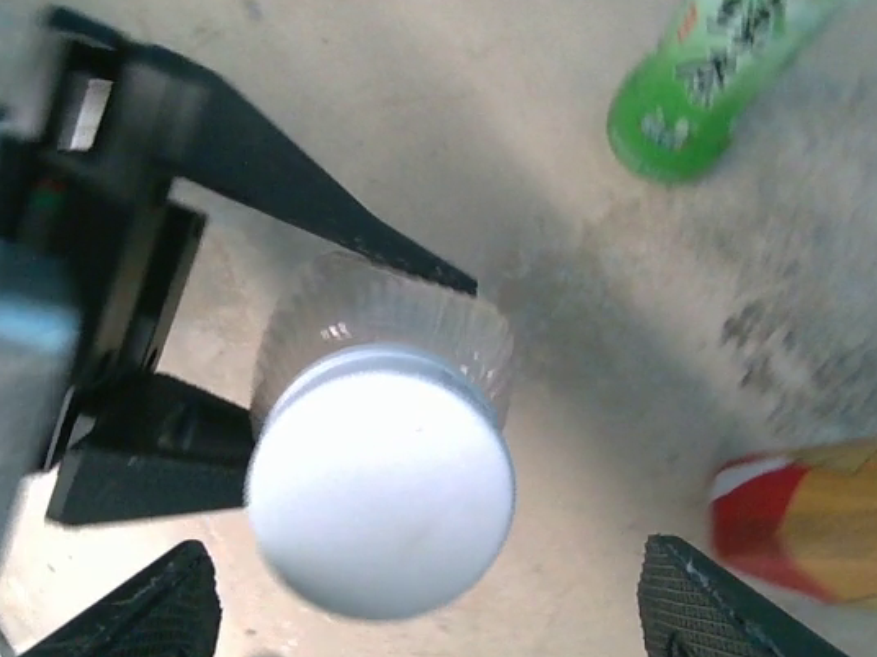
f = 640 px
(1) Suppose someone pokes the amber bottle located at (845,513) so it slides right in the picture; does it go away from the centre or toward the centre of the frame?
[a] toward the centre [b] away from the centre
Solution: b
(2) From the wrist camera's view, on which side of the gripper, right or left, could another object sit without sharing the amber bottle located at (845,513)'s side?
[a] right [b] left
Solution: b
(3) Towing the amber bottle located at (845,513) and the white cap located at (382,496) away from the lens together, is the amber bottle located at (845,513) the trailing one?
[a] no [b] yes
Solution: a
(4) Suppose both were swapped for identical balls at the same spots. Which ball would appear larger, the amber bottle located at (845,513) or the white cap located at (382,496)?
[a] the white cap [b] the amber bottle
Solution: a
